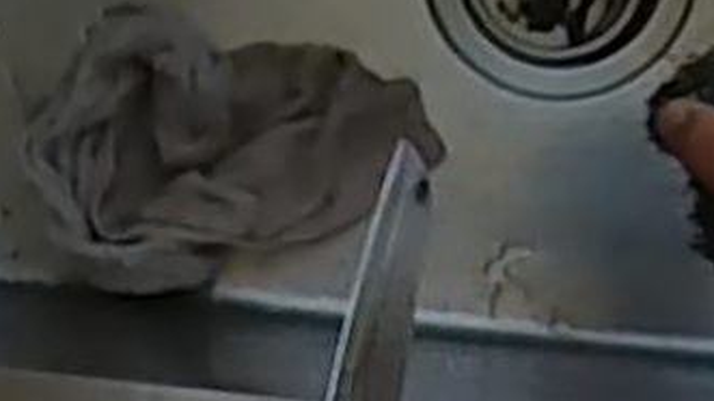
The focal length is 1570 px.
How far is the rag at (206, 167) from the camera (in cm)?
64.1
